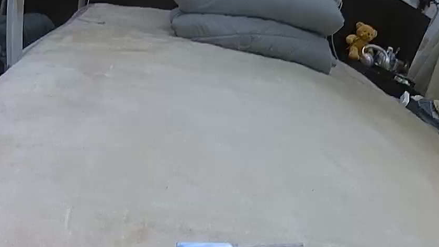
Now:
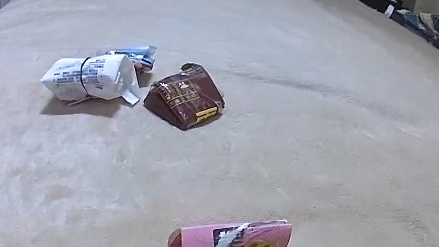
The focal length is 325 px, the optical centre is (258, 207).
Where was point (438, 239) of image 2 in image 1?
out of view
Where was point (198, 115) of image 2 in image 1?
out of view
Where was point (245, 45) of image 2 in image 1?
[311, 202]
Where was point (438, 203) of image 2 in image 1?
out of view
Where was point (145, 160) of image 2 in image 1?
out of view
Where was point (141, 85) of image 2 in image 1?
out of view
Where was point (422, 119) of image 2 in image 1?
out of view
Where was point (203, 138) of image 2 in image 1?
out of view
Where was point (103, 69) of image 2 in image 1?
out of view
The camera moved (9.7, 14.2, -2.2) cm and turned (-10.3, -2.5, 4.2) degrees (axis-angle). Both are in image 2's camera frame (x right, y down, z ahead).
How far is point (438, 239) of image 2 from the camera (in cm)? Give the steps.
In image 1: out of view, so can't triangulate
Estimated depth: about 25.2 cm
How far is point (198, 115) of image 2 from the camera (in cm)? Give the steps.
In image 1: out of view, so can't triangulate
Estimated depth: about 26.5 cm
